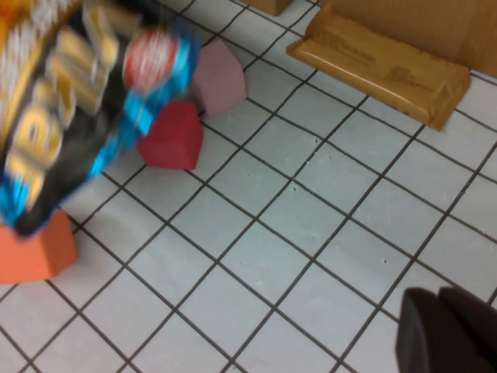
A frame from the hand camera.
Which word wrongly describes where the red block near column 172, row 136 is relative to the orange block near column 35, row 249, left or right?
left
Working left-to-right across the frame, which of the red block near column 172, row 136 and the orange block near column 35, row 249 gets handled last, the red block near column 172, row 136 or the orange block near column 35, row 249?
the red block
